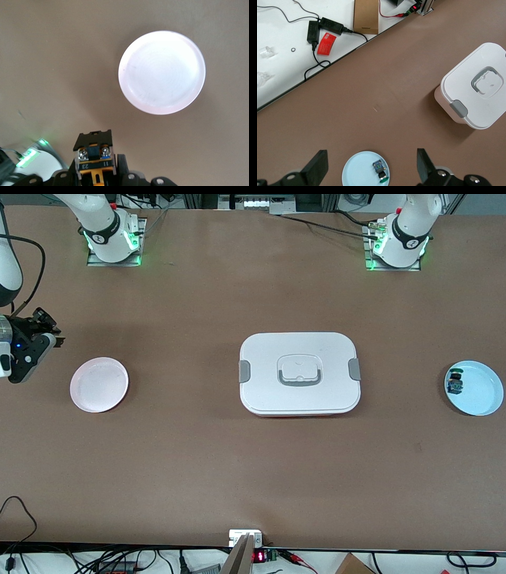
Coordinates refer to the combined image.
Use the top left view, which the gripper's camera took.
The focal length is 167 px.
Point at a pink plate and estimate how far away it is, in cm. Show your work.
Position in the image: (162, 72)
Edges: (118, 72), (205, 72)
Span in pixels = 205 - 118 = 87 px
Actual span ≈ 18.5 cm
Depth = focal length * actual span / span in pixels = 167 * 18.5 / 87 = 35.5 cm
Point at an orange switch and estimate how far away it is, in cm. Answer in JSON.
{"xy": [96, 164], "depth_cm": 11.9}
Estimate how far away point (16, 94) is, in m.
0.564
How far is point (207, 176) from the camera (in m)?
0.425
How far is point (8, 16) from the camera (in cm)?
46.3
